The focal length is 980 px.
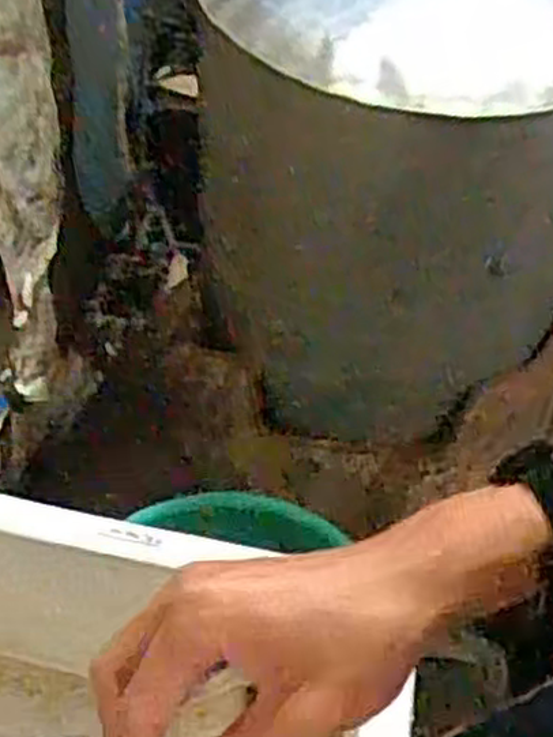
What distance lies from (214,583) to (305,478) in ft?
2.597

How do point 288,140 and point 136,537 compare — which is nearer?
point 136,537

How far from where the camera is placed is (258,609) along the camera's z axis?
335mm

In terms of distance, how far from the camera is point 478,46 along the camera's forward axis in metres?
0.824

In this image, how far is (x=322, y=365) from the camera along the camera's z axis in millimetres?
1074

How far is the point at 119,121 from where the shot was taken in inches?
58.32

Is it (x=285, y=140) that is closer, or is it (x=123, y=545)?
(x=123, y=545)

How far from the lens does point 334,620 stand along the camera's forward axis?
33.8cm

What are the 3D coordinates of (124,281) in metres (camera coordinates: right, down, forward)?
(-0.249, -0.140, 1.592)

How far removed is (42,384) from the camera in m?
1.254

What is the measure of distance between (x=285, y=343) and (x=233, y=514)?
0.194 meters

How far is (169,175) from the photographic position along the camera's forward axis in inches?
62.30

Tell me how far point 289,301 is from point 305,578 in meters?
0.693

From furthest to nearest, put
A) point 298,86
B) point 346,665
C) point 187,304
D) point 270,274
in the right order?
1. point 187,304
2. point 270,274
3. point 298,86
4. point 346,665

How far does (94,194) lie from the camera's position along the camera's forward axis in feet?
4.909

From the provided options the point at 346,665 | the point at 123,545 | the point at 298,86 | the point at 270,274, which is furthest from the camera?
the point at 270,274

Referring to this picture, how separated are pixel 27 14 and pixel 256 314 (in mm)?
384

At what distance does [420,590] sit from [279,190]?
0.633m

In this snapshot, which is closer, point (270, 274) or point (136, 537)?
point (136, 537)

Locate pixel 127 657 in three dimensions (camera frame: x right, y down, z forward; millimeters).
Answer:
(-56, 108, 356)

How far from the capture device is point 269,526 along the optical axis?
1012 mm

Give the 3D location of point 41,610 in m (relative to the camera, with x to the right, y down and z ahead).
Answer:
(-0.214, 0.221, 0.861)

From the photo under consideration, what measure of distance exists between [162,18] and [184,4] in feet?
0.132
